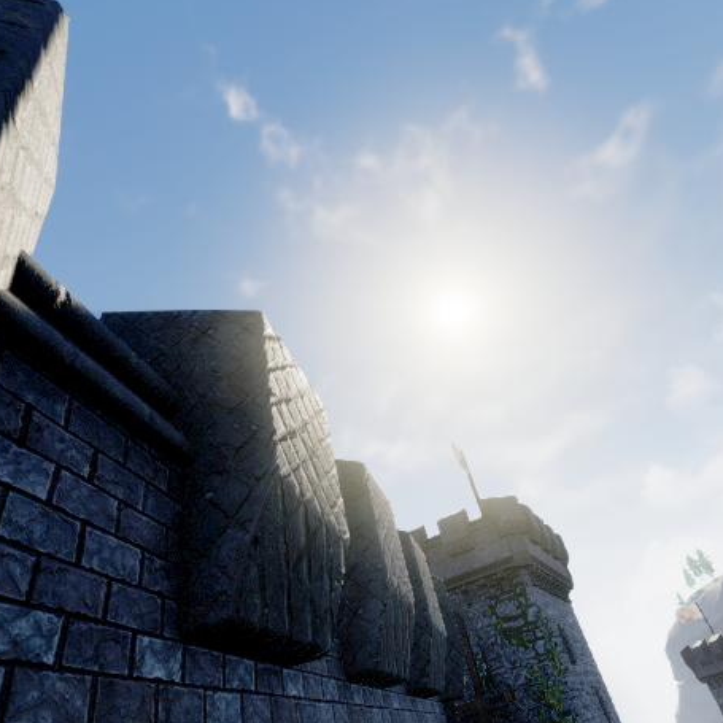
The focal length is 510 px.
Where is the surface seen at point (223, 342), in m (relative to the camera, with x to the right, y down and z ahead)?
(-0.87, -0.13, 3.21)

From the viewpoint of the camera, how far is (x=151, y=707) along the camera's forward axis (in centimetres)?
204

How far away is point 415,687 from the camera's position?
6.37 meters

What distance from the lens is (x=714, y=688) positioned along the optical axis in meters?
59.5

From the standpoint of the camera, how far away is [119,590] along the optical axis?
2.05 metres

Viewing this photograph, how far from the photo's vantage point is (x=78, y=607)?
5.97 feet

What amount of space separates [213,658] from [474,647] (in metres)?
25.8

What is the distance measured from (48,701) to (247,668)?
1.41m

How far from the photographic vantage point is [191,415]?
9.70 feet

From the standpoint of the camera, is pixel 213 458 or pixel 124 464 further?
pixel 213 458

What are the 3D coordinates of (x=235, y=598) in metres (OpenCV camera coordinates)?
(-0.55, 1.04, 2.34)

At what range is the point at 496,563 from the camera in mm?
25480

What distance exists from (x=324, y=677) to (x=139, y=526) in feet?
7.84

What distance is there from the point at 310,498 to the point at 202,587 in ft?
2.70

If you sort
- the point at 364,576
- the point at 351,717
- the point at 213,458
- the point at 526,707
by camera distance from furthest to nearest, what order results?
the point at 526,707
the point at 364,576
the point at 351,717
the point at 213,458

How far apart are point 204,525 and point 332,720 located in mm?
2211

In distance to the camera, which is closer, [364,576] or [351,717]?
[351,717]

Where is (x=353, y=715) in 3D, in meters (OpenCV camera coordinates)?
(-0.06, 2.79, 4.28)

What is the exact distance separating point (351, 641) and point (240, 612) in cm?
254

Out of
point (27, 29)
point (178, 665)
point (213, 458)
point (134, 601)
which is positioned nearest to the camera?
point (27, 29)

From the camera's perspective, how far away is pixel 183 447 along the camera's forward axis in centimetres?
267

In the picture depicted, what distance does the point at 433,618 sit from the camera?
22.4 ft

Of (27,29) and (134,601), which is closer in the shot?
(27,29)
